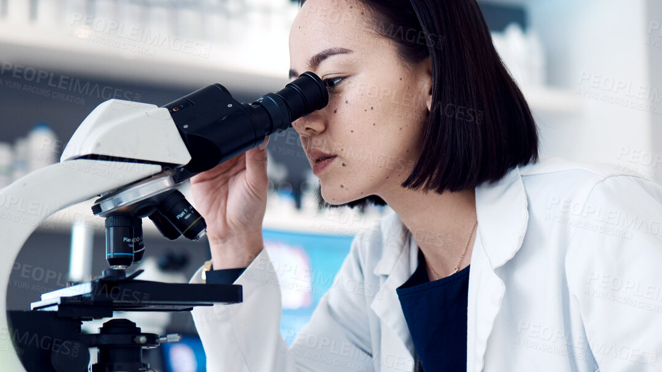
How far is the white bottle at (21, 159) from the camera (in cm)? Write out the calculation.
Edge pixels: (20, 137), (20, 177)
Physical size ≈ 13.6 cm
Size in pixels = 177 - 137 = 40 px
Focal length ≈ 800 px
Distance = focal length × physical size / size in pixels = 800 × 13.6 / 40 = 272.0 cm
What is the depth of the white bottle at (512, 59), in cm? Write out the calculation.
Edge pixels: (505, 29), (528, 84)
Physical size ≈ 25.0 cm
Size in pixels = √((528 - 505)² + (84 - 29)²) = 60 px
Distance = focal length × physical size / size in pixels = 800 × 25.0 / 60 = 333.3 cm
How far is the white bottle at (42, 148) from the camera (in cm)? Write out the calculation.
Edge pixels: (40, 125), (39, 169)
Physical size ≈ 14.9 cm
Size in pixels = √((40 - 39)² + (169 - 125)²) = 44 px
Distance = focal length × physical size / size in pixels = 800 × 14.9 / 44 = 270.9 cm
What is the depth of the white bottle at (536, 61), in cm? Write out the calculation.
Edge pixels: (534, 30), (536, 86)
Physical size ≈ 23.7 cm
Size in pixels = √((536 - 534)² + (86 - 30)²) = 56 px
Distance = focal length × physical size / size in pixels = 800 × 23.7 / 56 = 338.6 cm
